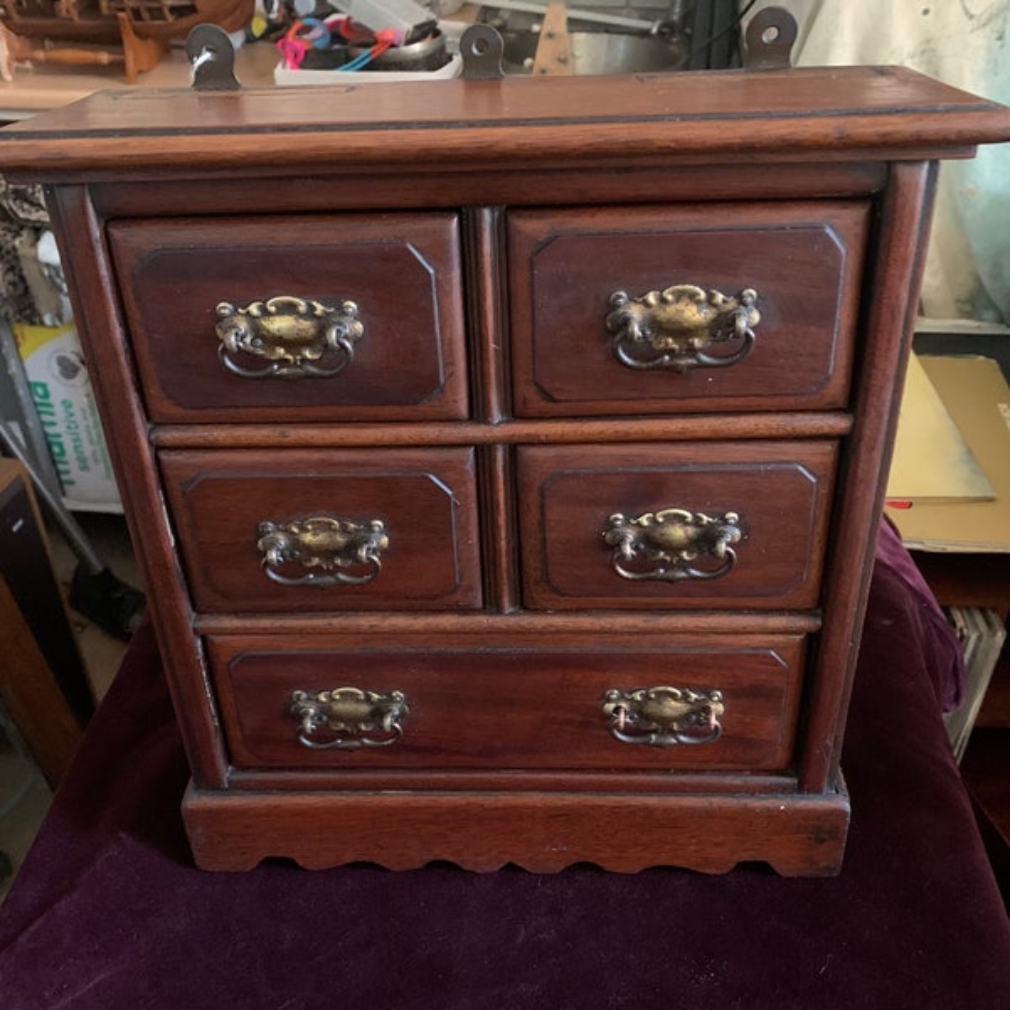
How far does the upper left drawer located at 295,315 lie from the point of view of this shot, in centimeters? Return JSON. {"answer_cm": 63.8}
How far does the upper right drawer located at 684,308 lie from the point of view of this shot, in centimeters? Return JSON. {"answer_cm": 62.9}
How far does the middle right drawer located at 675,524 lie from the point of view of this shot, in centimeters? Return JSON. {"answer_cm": 67.8}
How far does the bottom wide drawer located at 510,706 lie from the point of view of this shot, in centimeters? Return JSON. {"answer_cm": 73.5}
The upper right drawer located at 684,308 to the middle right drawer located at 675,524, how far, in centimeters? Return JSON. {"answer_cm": 9.7}
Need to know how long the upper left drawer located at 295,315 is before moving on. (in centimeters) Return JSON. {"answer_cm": 13.2}
